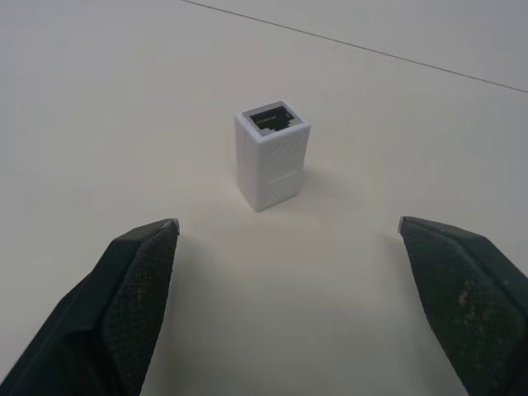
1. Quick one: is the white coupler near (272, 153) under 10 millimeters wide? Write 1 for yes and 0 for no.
0
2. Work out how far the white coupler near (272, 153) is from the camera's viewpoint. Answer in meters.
0.101 meters
